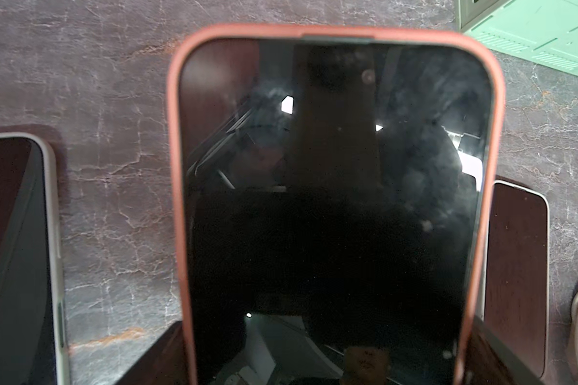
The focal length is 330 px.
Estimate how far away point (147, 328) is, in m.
0.189
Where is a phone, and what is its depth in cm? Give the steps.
Pixel: (278, 193)
Opposite edges: (176, 232), (485, 232)
Apparent span = 485 − 176 = 309 px
Real span ≈ 7.7 cm
Distance from the camera = focal length × real span ÷ apparent span = 330 × 7.7 ÷ 309 = 8.2 cm
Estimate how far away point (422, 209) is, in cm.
8.0
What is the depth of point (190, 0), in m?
0.234
